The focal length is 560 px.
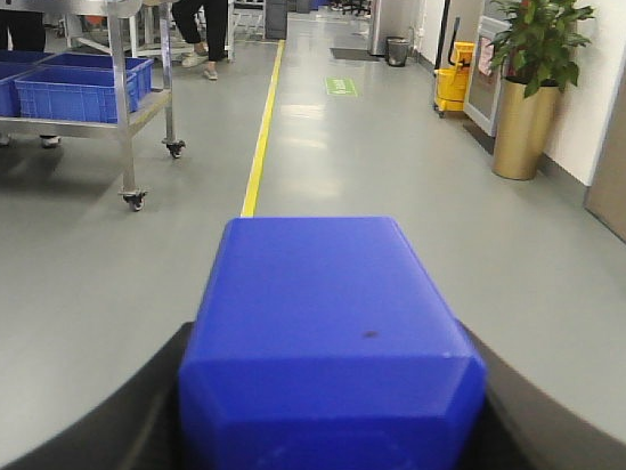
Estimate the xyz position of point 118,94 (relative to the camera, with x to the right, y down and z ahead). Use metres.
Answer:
(-0.773, -0.561, 2.256)

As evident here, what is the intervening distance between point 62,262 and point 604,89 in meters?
2.509

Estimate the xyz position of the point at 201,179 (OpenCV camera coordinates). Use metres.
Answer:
(-0.569, -0.283, 2.896)

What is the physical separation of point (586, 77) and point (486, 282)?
4.560 feet

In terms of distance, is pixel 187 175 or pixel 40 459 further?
pixel 187 175

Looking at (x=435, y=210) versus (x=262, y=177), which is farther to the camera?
(x=262, y=177)

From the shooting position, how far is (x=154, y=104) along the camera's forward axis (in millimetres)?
2676

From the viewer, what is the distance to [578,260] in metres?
2.365

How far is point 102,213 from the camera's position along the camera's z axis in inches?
97.44

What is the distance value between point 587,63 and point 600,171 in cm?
58.5

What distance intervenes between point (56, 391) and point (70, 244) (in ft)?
2.732

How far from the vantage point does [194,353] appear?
3.52 inches

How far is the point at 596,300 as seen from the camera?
2.098 meters

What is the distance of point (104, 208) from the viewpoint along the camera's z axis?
2522 millimetres

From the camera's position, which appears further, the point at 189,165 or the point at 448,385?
the point at 189,165

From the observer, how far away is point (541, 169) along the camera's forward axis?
327.8 cm

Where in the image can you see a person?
(206, 10)

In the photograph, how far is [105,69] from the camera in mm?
2614
